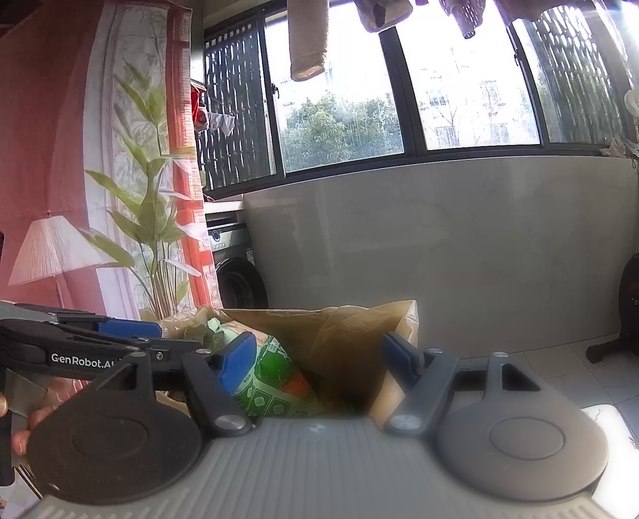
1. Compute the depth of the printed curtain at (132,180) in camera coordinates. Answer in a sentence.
The printed curtain at (132,180) sits 2.0 ft from the camera.
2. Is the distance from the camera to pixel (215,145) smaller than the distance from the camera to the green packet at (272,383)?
no
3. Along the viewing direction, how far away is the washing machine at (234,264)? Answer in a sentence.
In this image, the depth of the washing machine at (234,264) is roughly 4.4 ft.
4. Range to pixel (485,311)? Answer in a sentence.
In camera coordinates, pixel (485,311) has a depth of 4.2 ft.
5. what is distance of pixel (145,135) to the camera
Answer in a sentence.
The distance between the lens and pixel (145,135) is 2.1 ft.
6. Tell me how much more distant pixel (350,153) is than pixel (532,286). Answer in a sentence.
Along the optical axis, pixel (350,153) lies beyond pixel (532,286) by 1.0 ft.
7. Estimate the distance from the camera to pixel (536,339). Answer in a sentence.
Pixel (536,339) sits 4.0 ft from the camera.
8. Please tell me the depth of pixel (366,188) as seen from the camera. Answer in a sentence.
Looking through the camera, pixel (366,188) is about 4.4 ft away.
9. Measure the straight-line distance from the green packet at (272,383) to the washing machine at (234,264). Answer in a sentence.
From the green packet at (272,383) to the washing machine at (234,264) it is 3.7 ft.
